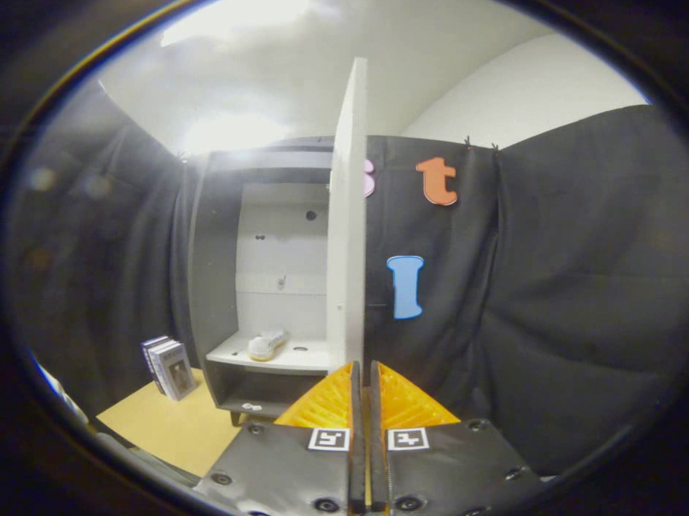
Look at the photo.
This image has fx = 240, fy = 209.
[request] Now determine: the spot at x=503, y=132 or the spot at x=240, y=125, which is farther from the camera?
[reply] the spot at x=240, y=125
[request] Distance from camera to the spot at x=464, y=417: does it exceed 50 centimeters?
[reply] yes
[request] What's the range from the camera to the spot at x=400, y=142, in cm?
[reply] ~91.4 centimeters
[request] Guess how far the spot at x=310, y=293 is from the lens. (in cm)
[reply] ~82.1 centimeters
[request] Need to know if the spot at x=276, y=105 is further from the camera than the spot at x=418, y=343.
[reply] yes
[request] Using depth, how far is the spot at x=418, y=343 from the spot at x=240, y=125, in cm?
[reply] ~241.6 centimeters
